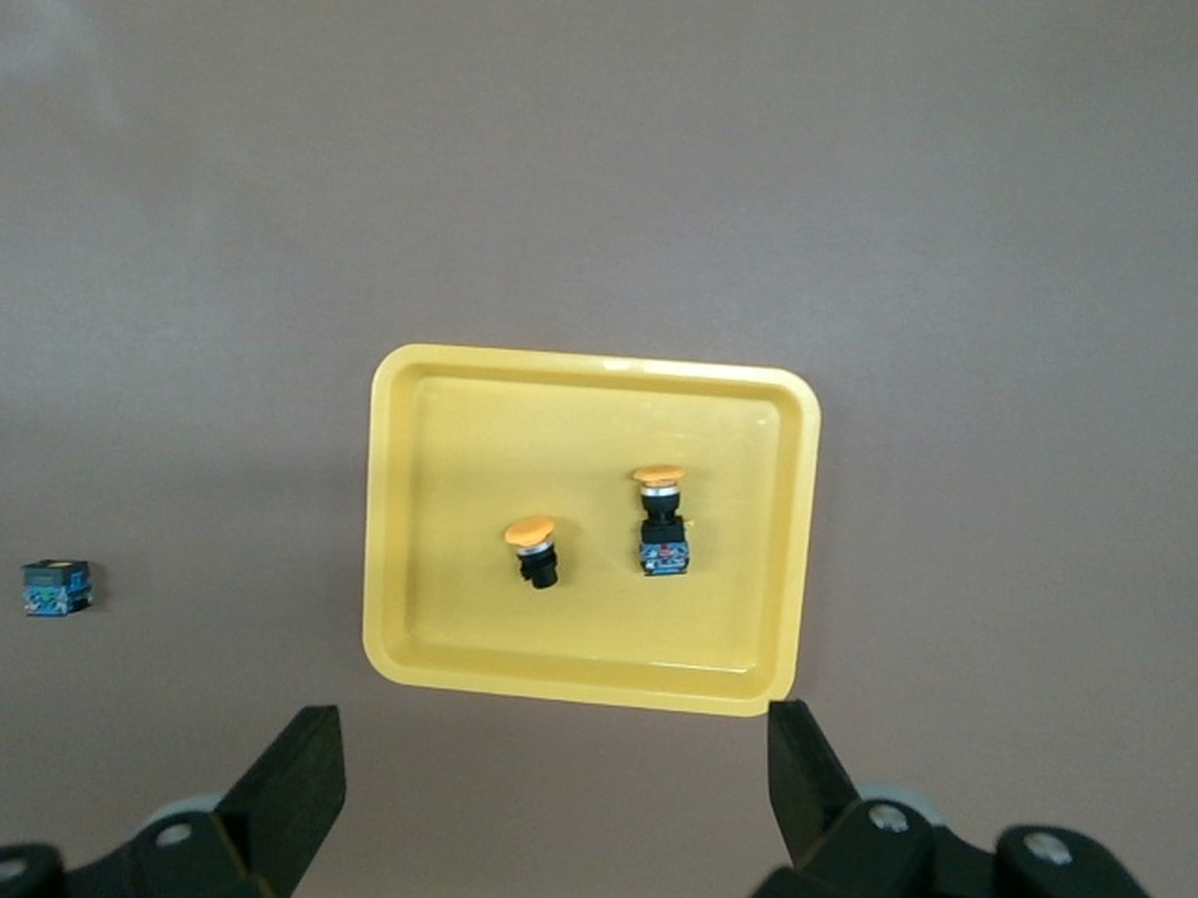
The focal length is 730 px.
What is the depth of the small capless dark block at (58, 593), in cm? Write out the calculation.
True size: about 4.5 cm
Edge pixels: (58, 560), (58, 616)
Size in pixels = 616 - 560 = 56 px
Distance = focal length * true size / size in pixels = 730 * 4.5 / 56 = 58.7 cm
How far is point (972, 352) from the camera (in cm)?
53.7
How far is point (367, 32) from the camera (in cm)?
54.7
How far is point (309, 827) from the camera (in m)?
0.13
